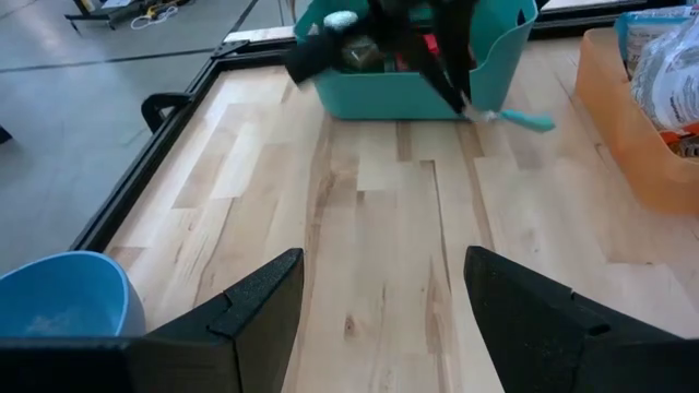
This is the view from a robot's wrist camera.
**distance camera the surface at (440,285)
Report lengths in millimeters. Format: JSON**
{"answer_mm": 296}

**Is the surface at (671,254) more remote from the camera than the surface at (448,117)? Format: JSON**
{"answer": false}

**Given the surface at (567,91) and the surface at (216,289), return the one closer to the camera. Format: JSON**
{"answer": "surface at (216,289)"}

